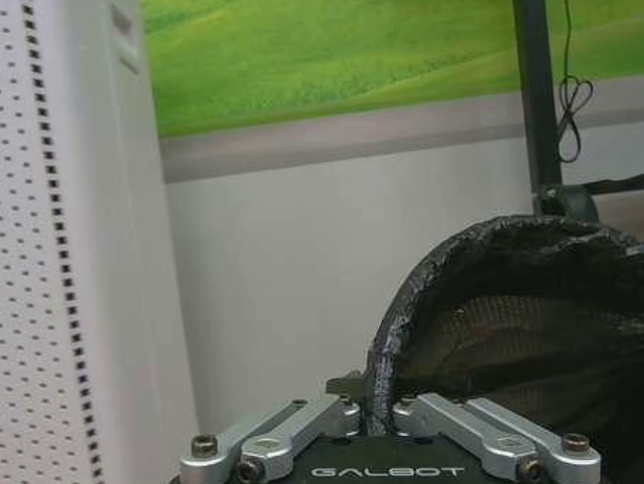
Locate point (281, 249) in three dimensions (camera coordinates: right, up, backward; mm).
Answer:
(-70, -12, -881)

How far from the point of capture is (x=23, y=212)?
0.44 meters

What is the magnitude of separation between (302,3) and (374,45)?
0.14m

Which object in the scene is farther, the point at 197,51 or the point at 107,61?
the point at 197,51

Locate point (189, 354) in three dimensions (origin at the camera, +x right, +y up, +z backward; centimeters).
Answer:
(-23.1, -19.7, -89.4)

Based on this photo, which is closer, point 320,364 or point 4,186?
point 4,186

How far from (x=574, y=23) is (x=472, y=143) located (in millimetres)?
256

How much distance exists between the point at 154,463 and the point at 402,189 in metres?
0.56

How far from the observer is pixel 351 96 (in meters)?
0.86

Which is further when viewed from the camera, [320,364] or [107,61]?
[320,364]

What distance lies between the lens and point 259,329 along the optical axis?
2.918 feet

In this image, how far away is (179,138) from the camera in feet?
2.88

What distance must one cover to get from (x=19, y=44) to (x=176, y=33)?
46.7 cm

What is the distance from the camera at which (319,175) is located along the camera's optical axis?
34.33 inches

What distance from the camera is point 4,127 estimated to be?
44.0 centimetres

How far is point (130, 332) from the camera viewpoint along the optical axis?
1.628ft

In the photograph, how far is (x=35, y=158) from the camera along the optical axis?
1.444ft

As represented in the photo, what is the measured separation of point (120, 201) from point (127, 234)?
0.04 m

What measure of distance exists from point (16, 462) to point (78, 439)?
5.9 cm

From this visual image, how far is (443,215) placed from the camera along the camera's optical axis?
868 millimetres

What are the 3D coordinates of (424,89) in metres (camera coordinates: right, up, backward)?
(0.171, 0.253, -0.858)
